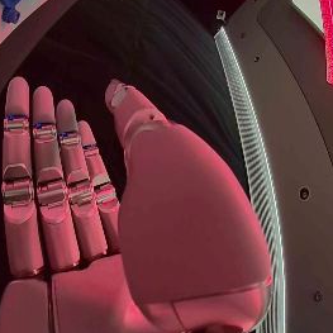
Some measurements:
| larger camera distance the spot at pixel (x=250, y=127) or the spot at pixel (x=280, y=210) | spot at pixel (x=250, y=127) |
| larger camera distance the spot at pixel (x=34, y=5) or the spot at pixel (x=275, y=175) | spot at pixel (x=275, y=175) |
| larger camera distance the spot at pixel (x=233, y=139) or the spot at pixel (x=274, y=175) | spot at pixel (x=233, y=139) |
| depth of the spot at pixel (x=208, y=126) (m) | 1.5 |
